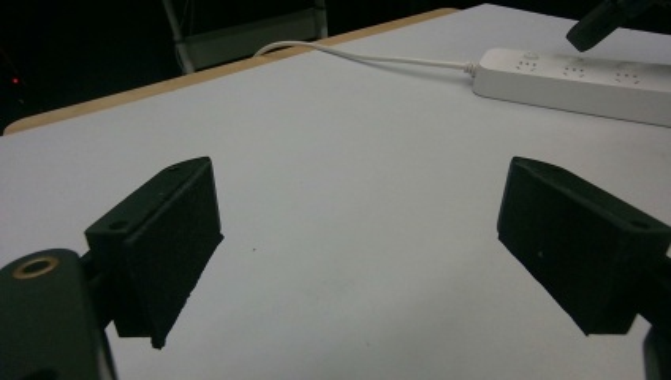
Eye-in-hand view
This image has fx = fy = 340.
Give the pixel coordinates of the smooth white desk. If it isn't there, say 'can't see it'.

<341, 197>

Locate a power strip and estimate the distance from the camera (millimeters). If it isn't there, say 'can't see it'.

<584, 78>, 322mm

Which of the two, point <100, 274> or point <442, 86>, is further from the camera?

point <442, 86>

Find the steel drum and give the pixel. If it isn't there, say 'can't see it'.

can't see it

